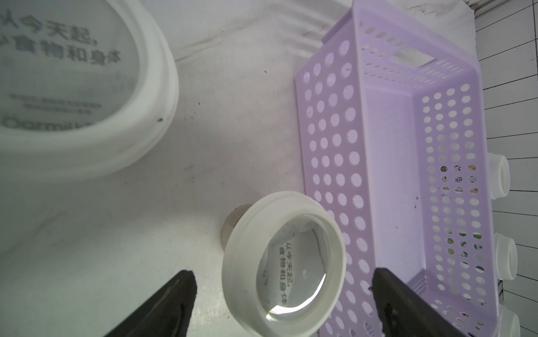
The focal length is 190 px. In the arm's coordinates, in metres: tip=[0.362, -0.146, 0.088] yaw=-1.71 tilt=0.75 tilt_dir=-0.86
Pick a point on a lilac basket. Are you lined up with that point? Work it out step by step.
Lilac basket: pixel (389, 86)
Spot straight below the gripper: (232, 240)
Gap right in the picture ~ 0.215 m
Gap up in the picture ~ 0.169 m
Picture right, in the arm's axes = (cos(yaw), sin(yaw)) = (cos(-1.71), sin(-1.71)) = (-0.139, -0.990)
Picture up, in the arm's axes = (-sin(yaw), cos(yaw)) = (0.990, -0.139)
Move = gap right * picture right + gap up * picture up = 0.215 * (-0.139, -0.990) + 0.169 * (0.990, -0.139) = (0.137, -0.236) m
Goal = tip + move = (0.362, -0.146) + (0.137, -0.236) = (0.499, -0.382) m
Length of the move = sqrt(0.137**2 + (-0.236)**2) = 0.273 m
Lined up (within 0.02 m)? 0.273 >= 0.02, so no
